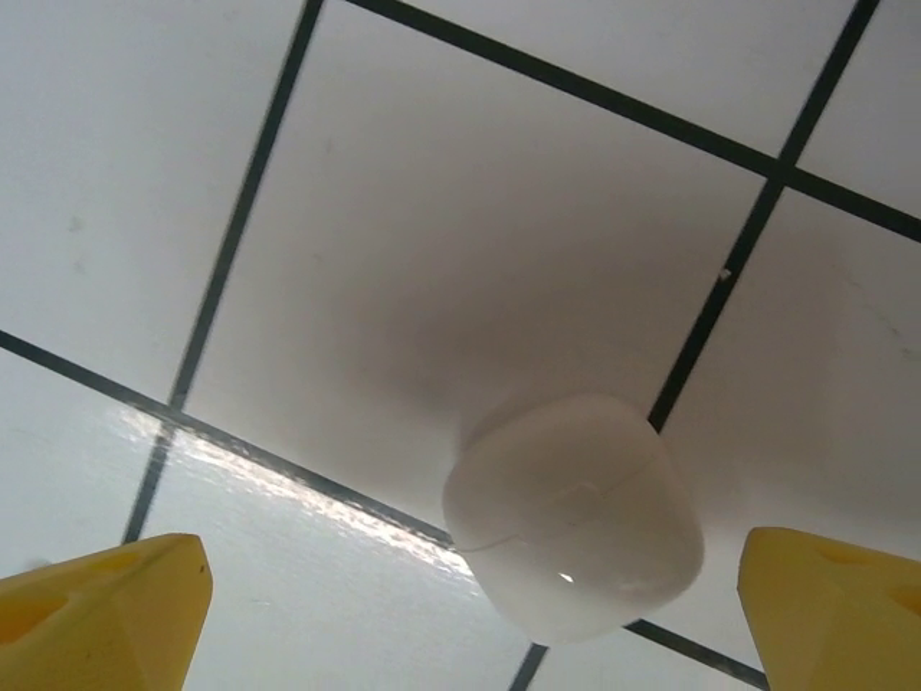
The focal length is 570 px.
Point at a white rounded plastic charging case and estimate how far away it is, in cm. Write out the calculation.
Position in the image: (573, 526)
Opposite edges: (521, 417), (621, 624)
Apparent size = sqrt((621 - 521)**2 + (624 - 417)**2) = 230 px
Actual size ~ 4.7 cm
Distance from the camera = focal length * actual size / apparent size = 570 * 4.7 / 230 = 11.6 cm
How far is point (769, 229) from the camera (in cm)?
11.3
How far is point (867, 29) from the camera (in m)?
0.106
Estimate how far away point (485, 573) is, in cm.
12.1
